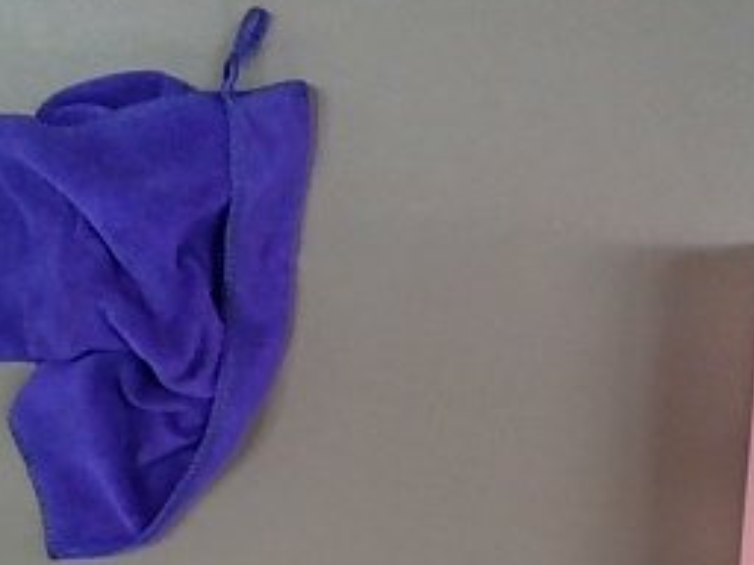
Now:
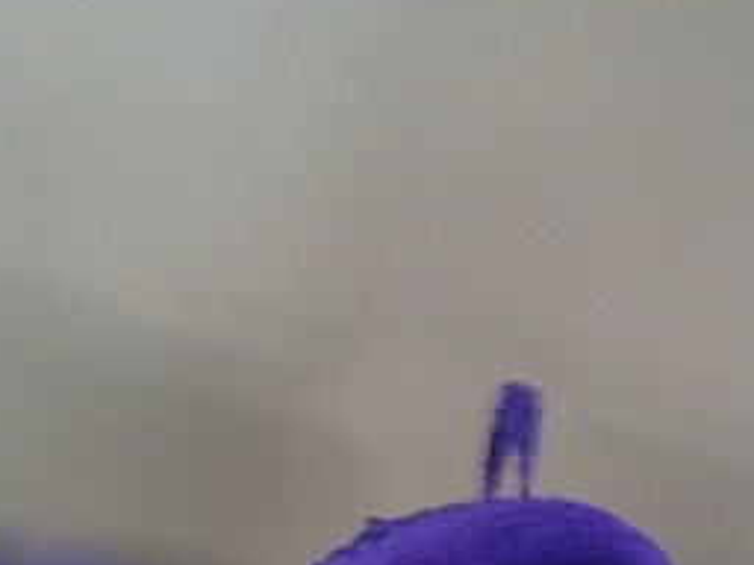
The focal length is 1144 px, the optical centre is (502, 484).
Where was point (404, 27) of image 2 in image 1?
out of view
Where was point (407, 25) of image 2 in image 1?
out of view
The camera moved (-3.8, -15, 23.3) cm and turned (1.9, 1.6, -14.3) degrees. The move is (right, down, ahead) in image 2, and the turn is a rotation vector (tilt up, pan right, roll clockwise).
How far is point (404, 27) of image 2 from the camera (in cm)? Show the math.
Same point in image 1: out of view, so can't triangulate
Depth ≈ 27.3 cm
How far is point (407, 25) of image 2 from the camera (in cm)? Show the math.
Same point in image 1: out of view, so can't triangulate
Depth ≈ 27.3 cm
